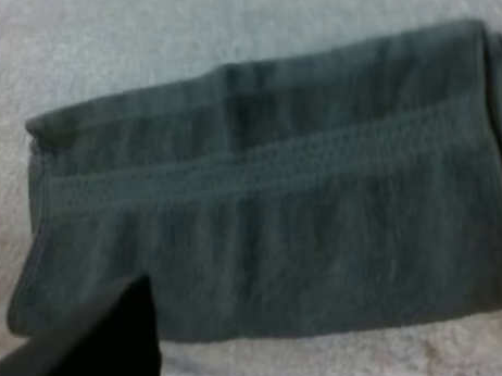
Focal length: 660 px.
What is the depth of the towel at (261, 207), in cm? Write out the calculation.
Actual span ≈ 14.5 cm
Endpoints: (242, 64), (279, 336)
Span in the image = √((279 - 242)² + (336 - 64)²) = 275 px
Distance = focal length × actual span / span in the image = 660 × 14.5 / 275 = 34.8 cm
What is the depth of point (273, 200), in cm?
34.4
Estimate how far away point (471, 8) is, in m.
0.32
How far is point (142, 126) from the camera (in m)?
0.39
